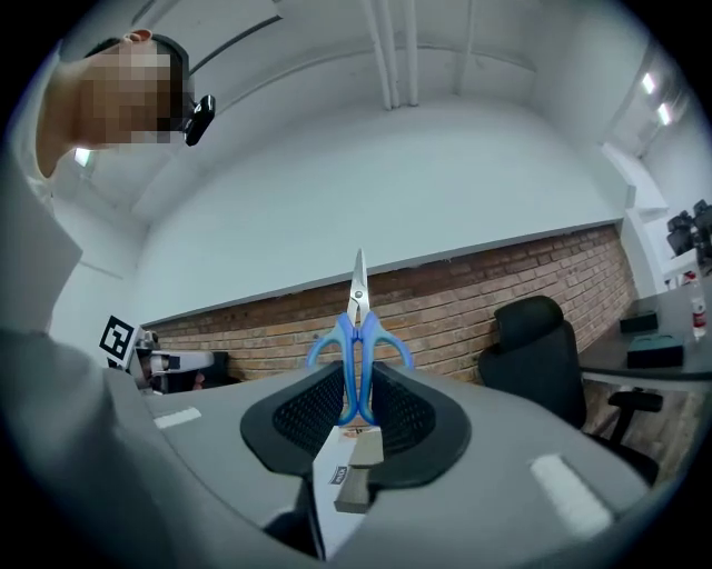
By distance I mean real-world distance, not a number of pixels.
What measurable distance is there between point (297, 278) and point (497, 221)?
938 millimetres

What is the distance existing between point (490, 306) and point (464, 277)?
17.9cm

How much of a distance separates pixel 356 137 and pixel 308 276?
1.011 m

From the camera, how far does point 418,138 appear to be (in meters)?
0.841

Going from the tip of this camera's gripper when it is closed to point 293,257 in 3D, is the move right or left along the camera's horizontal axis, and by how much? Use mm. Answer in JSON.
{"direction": "left", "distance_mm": 288}

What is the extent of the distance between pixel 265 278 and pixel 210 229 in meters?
0.763

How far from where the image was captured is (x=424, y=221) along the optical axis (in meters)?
0.673

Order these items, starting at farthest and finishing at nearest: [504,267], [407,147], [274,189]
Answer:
[274,189]
[407,147]
[504,267]

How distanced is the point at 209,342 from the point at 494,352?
1.585 metres

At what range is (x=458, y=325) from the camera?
0.651 m

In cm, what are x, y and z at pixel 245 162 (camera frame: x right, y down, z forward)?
(-99.1, -105.2, 114.9)

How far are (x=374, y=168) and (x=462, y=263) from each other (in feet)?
2.229

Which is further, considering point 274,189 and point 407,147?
point 274,189

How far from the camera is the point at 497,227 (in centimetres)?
59.8

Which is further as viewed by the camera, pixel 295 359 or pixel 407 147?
pixel 407 147

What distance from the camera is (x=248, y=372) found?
0.777 metres

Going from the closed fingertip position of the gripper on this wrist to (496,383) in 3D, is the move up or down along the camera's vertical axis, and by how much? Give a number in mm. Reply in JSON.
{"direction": "down", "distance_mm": 329}

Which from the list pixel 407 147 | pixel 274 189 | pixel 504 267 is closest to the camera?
pixel 504 267

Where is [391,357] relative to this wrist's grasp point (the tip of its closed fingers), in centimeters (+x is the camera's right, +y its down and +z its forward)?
(15.3, 27.4, 56.6)

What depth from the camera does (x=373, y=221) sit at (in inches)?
28.29

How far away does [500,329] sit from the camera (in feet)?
1.654

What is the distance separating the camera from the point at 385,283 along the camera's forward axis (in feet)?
2.517

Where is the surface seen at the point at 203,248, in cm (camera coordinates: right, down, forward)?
(-109.1, -23.1, 93.6)

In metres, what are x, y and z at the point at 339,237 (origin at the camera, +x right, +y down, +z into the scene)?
(-0.075, -0.193, 0.728)

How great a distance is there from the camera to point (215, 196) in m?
1.102

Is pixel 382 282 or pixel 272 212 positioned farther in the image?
pixel 272 212

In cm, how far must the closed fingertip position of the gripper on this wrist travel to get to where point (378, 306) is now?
65.0
